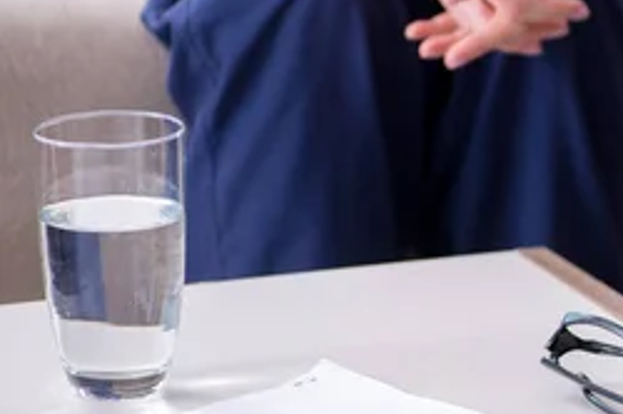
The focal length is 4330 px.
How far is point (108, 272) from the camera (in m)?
1.922
